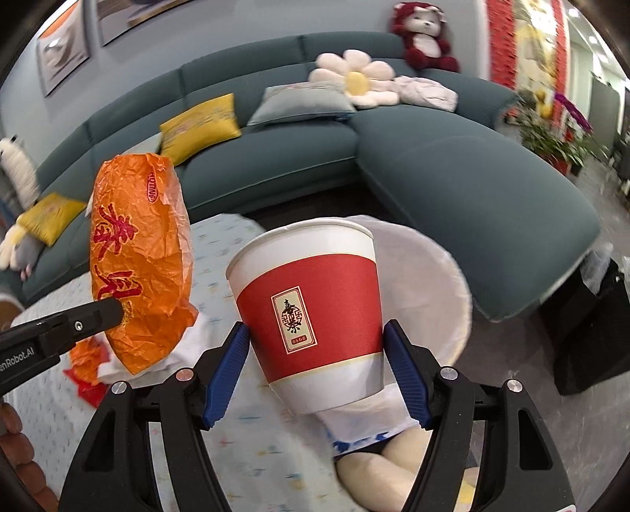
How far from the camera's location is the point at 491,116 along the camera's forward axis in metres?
0.850

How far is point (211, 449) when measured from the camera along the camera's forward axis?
175 mm

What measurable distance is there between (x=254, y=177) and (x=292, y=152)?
0.522ft

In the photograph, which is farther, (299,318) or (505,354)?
(505,354)

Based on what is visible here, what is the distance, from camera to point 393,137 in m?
0.717

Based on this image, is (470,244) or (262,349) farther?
(470,244)

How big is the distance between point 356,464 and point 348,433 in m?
0.085

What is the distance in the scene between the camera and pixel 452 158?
56.3 centimetres

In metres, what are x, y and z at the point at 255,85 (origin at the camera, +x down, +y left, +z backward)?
(-0.927, 0.320, -1.064)

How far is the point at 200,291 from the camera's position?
1.069 ft

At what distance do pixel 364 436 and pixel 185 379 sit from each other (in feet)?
0.840

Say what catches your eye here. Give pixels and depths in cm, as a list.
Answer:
- white-lined bin [437, 276]: 28.2 cm
- red-and-white paper cup [311, 311]: 10.1 cm

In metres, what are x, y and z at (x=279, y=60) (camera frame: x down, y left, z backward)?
(-1.120, 0.205, -1.054)

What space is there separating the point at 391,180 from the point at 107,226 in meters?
0.670

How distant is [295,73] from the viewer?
1095 millimetres

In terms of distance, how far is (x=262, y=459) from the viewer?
0.168 m

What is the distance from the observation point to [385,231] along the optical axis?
1.077 feet

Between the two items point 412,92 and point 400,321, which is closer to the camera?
point 400,321
